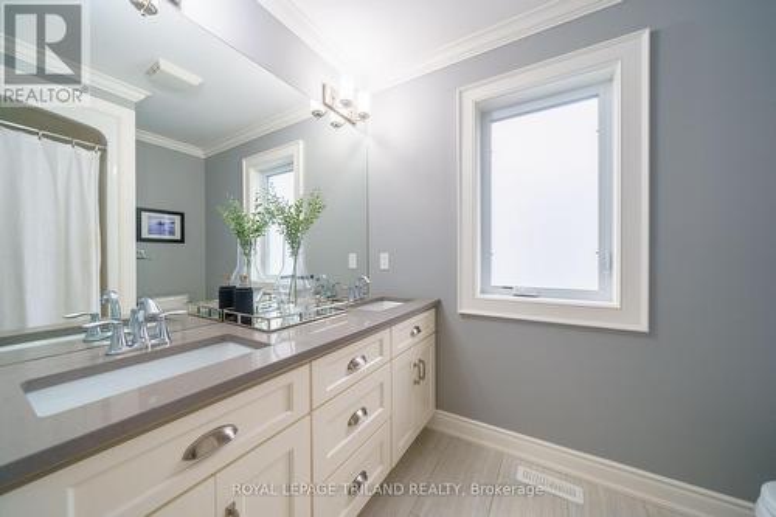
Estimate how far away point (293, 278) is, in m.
1.55
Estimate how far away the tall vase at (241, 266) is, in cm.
127.8
